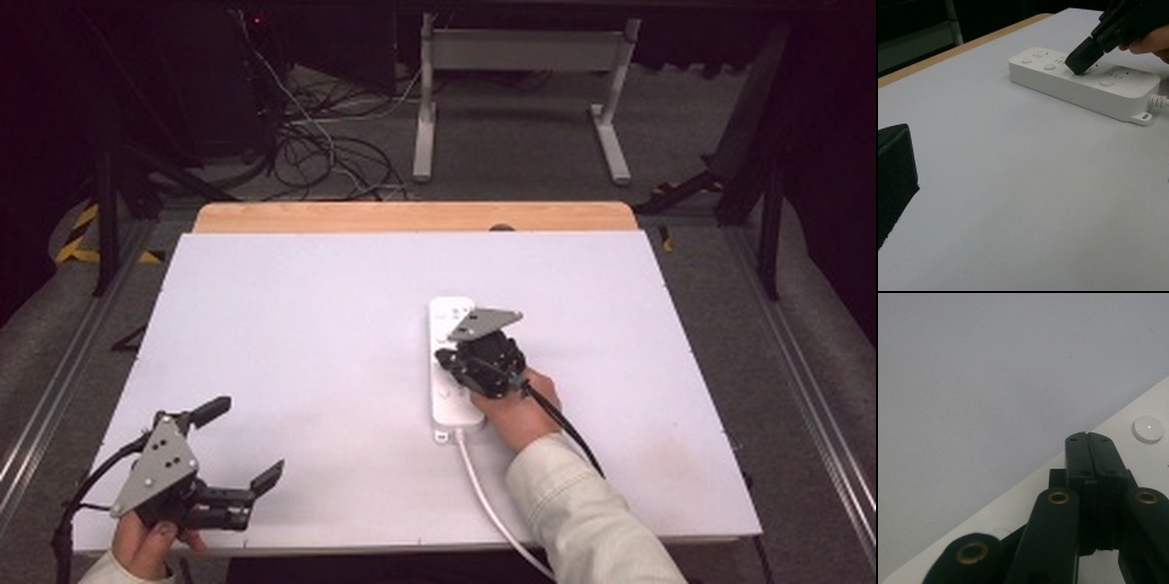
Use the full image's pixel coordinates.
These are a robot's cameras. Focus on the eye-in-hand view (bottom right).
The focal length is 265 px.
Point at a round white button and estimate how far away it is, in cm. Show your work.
Pixel: (1147, 429)
Edge pixels: (1132, 430), (1163, 430)
Size in the image = 1163 - 1132 = 31 px
Actual size ≈ 1.5 cm
Depth = focal length * actual size / size in the image = 265 * 1.5 / 31 = 12.8 cm
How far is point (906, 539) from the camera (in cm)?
12.5
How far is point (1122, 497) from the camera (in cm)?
7.0
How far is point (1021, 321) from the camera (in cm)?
21.7
